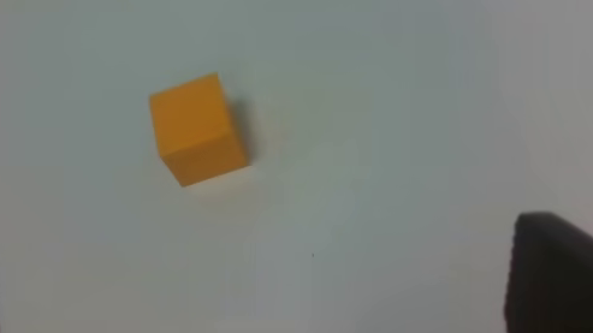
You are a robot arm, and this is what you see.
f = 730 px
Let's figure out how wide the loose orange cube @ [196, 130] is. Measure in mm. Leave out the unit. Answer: 42
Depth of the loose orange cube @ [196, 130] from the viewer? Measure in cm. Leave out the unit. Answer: 37.8
